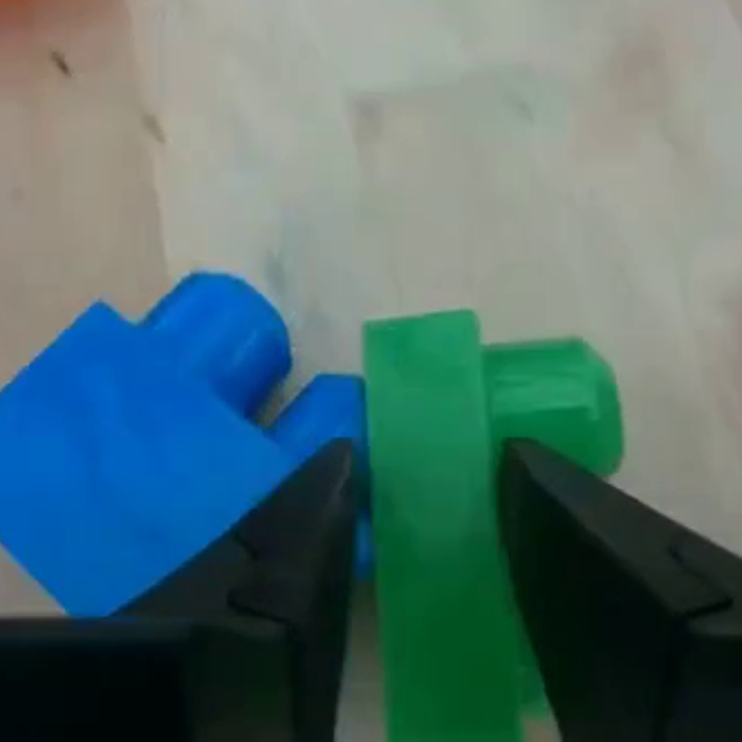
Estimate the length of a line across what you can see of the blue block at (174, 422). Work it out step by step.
True size ≈ 5.6 cm
Endpoints: (23, 565), (282, 321)
Size in pixels = √((282 − 23)² + (565 − 321)²) = 356 px
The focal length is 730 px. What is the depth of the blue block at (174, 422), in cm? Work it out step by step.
Depth = focal length × true size ÷ size in pixels = 730 × 5.6 ÷ 356 = 11.5 cm
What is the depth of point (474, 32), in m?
0.161
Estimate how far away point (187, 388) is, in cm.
11.4
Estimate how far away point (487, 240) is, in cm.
14.6
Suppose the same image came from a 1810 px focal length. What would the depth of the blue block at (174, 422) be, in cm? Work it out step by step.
Depth = focal length × true size ÷ size in pixels = 1810 × 5.6 ÷ 356 = 28.5 cm
